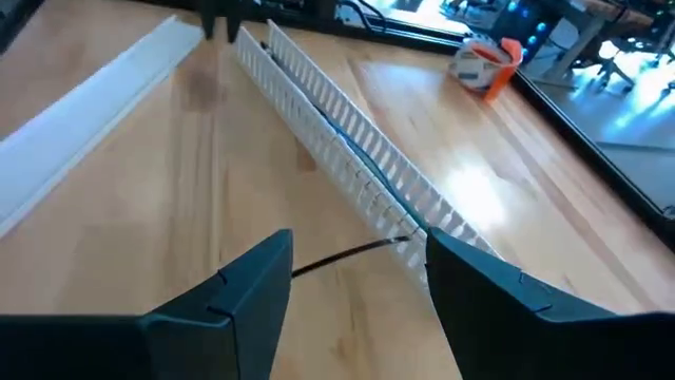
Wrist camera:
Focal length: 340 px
(1) Quick one: depth of the spot at (159, 247)? Give it in inches. Return JSON.
Solution: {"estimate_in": 9.0}
(2) Report the point-to-point distance between the spot at (171, 231) and the spot at (277, 46). Give it in inches. Return JSON.
Solution: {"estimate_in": 10.9}
(3) What is the depth value of the spot at (128, 27)? Give it in inches. Return JSON.
Solution: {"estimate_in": 16.0}
(4) Am I right that the spot at (555, 190) is closer to the camera than the spot at (659, 73), or not? Return JSON.
Solution: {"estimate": true}
(5) Does the spot at (492, 177) or the spot at (171, 231) sit farther from the camera? Return JSON.
Solution: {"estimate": "spot at (492, 177)"}
